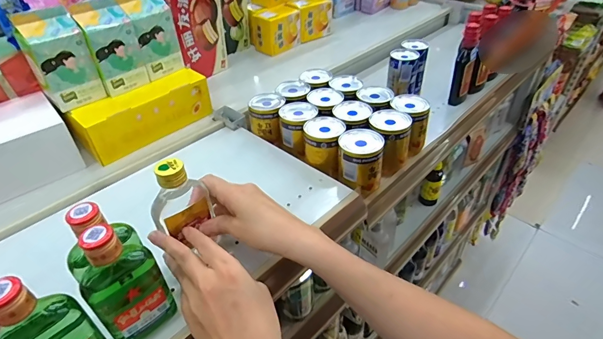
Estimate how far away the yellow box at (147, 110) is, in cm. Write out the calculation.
Edge pixels: (77, 139), (208, 86)
Physical span ≈ 24.3 cm
Span in pixels = sqrt((208 - 77)^2 + (139 - 86)^2) = 141 px
Focal length ≈ 360 px
Depth = focal length * physical span / span in pixels = 360 * 24.3 / 141 = 62.0 cm
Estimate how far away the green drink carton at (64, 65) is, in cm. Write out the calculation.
Edge pixels: (37, 9), (77, 107)
Physical span ≈ 16.2 cm
Span in pixels = sqrt((77 - 37)^2 + (107 - 9)^2) = 106 px
Depth = focal length * physical span / span in pixels = 360 * 16.2 / 106 = 55.0 cm
